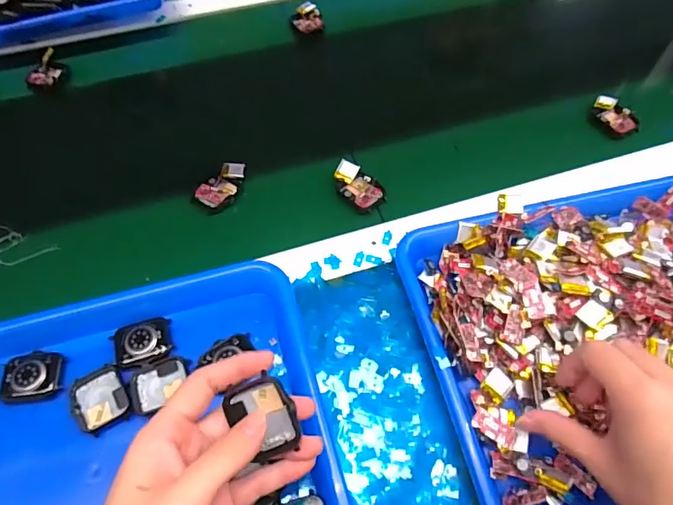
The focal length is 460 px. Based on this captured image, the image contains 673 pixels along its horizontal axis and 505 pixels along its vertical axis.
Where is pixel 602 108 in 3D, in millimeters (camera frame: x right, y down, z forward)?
(299, -162, 515)

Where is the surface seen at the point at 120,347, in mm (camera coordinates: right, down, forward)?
(-172, 76, 365)

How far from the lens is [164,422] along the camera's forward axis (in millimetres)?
239

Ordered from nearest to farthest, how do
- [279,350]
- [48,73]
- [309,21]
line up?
[279,350]
[48,73]
[309,21]

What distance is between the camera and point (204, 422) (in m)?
0.266

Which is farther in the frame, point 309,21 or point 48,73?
point 309,21

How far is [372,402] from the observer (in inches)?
13.90

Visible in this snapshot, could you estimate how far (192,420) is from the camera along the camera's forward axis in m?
0.247

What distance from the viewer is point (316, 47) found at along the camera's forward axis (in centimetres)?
59.5

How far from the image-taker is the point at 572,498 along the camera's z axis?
1.030 feet

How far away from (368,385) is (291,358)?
0.211ft

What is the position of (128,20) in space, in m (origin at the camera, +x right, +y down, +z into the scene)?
(-0.261, -0.292, 0.584)

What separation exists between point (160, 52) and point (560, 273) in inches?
22.23

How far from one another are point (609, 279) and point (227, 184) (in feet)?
1.148

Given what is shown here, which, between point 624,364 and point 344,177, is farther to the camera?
point 344,177

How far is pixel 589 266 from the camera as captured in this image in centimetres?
36.0

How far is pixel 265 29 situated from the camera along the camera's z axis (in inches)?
25.54

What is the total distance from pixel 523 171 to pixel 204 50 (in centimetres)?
45.6

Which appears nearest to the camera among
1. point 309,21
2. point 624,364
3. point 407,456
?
point 624,364

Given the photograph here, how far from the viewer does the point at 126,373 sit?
35.6 centimetres

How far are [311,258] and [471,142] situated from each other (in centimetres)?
22.3

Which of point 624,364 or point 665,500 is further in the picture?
point 624,364

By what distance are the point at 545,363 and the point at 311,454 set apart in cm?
19.1
